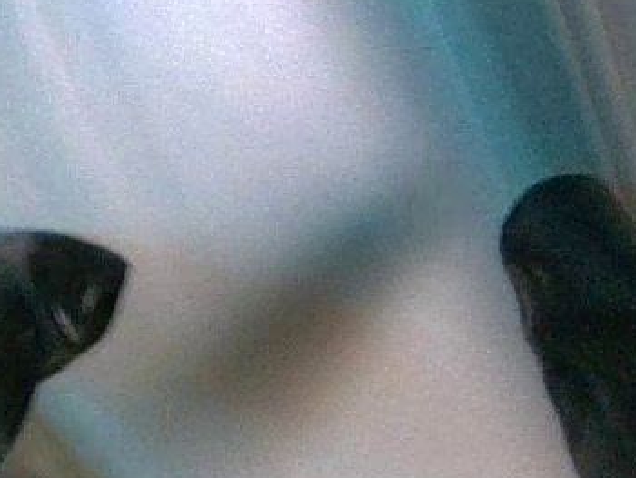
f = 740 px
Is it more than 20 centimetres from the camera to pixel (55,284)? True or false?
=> False
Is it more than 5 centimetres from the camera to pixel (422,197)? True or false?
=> True
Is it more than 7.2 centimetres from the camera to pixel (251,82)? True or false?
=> True
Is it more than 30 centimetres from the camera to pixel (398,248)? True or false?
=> False
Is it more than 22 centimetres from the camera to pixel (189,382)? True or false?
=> False
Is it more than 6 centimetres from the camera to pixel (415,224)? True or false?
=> True
